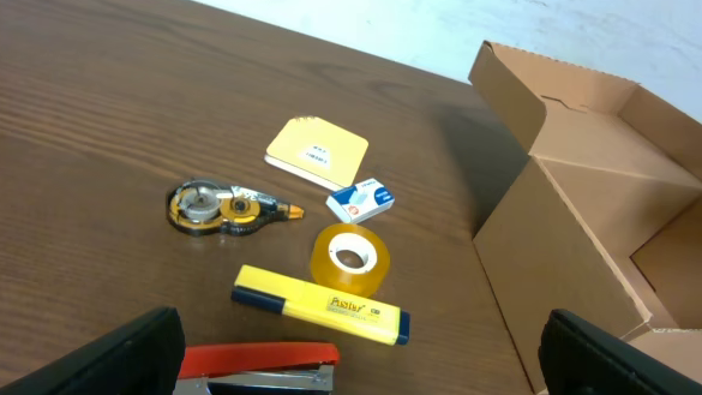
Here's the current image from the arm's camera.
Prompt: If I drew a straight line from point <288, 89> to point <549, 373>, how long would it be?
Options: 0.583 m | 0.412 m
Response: 0.412 m

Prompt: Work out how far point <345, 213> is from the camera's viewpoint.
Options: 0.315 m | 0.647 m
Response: 0.315 m

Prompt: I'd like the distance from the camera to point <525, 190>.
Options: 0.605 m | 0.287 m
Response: 0.287 m

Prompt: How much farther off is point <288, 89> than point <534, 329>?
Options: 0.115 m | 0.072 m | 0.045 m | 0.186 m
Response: 0.186 m

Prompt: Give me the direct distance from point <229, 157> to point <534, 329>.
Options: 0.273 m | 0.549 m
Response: 0.273 m

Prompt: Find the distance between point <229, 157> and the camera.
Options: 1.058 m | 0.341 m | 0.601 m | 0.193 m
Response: 0.341 m

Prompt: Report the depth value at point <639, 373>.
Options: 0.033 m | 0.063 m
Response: 0.063 m

